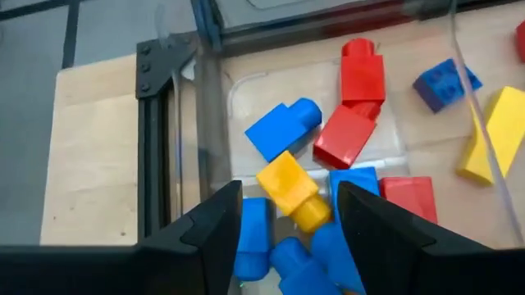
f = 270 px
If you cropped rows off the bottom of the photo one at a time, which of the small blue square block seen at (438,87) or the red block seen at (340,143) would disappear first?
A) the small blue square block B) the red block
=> B)
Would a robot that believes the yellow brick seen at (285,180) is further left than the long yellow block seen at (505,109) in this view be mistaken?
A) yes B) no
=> B)
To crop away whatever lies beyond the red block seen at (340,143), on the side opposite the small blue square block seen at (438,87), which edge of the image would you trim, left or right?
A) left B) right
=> A)
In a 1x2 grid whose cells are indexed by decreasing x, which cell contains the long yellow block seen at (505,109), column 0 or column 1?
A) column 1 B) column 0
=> B)
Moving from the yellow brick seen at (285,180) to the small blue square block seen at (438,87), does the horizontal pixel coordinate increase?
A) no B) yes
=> B)
